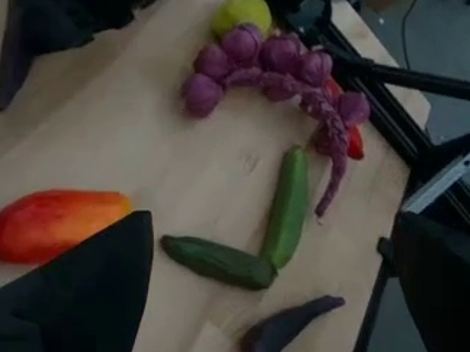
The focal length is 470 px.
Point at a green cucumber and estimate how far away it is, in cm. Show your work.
Pixel: (213, 259)
Opposite edges: (212, 277), (222, 244)
Span in the image = sqrt((222 - 212)**2 + (277 - 244)**2) = 34 px
True span ~ 3.6 cm
Distance = focal length * true span / span in the image = 470 * 3.6 / 34 = 49.8 cm
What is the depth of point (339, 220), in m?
0.65
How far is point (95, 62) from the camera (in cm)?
49.4
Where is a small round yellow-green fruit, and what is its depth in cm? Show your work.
Pixel: (245, 9)
Opposite edges: (217, 12), (268, 11)
Span in the image = sqrt((268 - 217)**2 + (12 - 11)**2) = 51 px
True span ~ 6.6 cm
Distance = focal length * true span / span in the image = 470 * 6.6 / 51 = 60.8 cm
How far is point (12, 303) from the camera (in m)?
0.06
